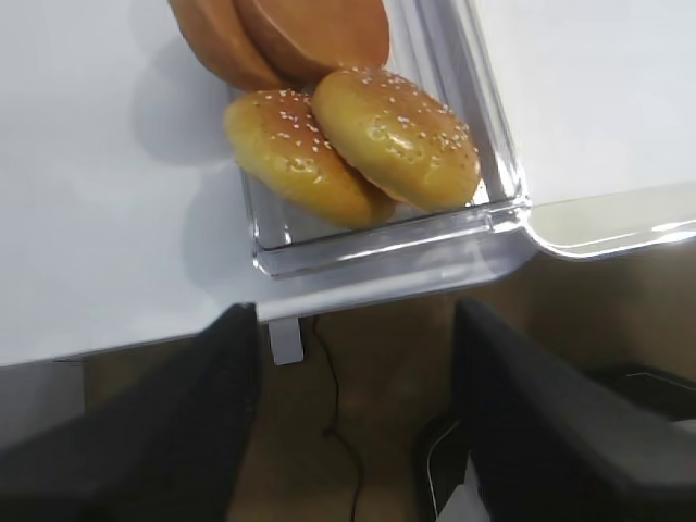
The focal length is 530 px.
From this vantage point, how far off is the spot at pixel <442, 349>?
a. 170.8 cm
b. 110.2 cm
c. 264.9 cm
b
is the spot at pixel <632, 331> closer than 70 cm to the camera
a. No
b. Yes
a
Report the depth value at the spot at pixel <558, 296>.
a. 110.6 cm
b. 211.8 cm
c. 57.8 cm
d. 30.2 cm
a
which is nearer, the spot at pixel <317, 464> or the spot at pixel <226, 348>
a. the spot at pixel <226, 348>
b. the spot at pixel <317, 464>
a
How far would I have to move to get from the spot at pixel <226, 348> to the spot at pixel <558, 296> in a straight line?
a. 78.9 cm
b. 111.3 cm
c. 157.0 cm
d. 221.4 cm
b
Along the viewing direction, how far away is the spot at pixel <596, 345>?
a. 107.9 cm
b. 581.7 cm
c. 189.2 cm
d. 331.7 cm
a
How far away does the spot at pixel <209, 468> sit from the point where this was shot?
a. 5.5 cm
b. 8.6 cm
b
